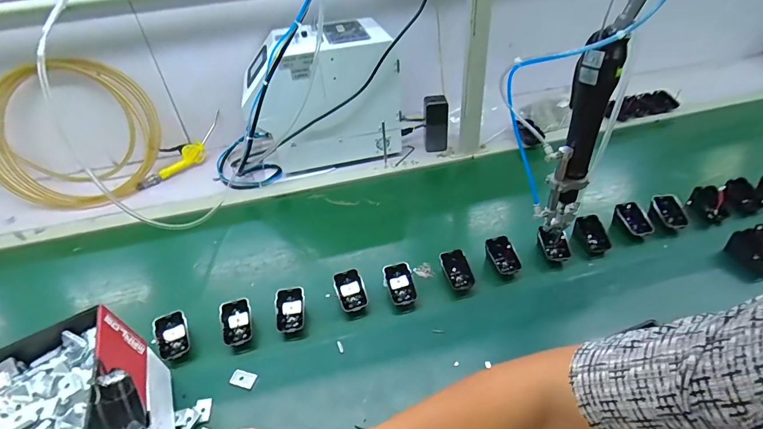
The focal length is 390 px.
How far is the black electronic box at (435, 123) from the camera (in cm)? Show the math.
Opposite edges: (435, 95), (437, 151)
True size across the view: about 14.1 cm
Size in the image = sqrt((437 - 435)^2 + (151 - 95)^2) = 56 px
Depth = focal length * true size / size in the image = 390 * 14.1 / 56 = 98.2 cm
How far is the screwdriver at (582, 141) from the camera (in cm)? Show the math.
Opposite edges: (606, 45), (550, 231)
True size across the view: about 24.8 cm
Size in the image = sqrt((606 - 550)^2 + (231 - 45)^2) = 194 px
Depth = focal length * true size / size in the image = 390 * 24.8 / 194 = 49.9 cm
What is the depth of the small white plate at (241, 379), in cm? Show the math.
Opposite edges: (231, 375), (255, 383)
True size across the view: about 3.5 cm
Size in the image = sqrt((255 - 231)^2 + (383 - 375)^2) = 25 px
Depth = focal length * true size / size in the image = 390 * 3.5 / 25 = 54.6 cm
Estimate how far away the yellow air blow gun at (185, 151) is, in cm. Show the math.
Opposite edges: (138, 189), (219, 109)
True size across the view: about 29.2 cm
Size in the image = sqrt((219 - 138)^2 + (189 - 109)^2) = 114 px
Depth = focal length * true size / size in the image = 390 * 29.2 / 114 = 99.9 cm
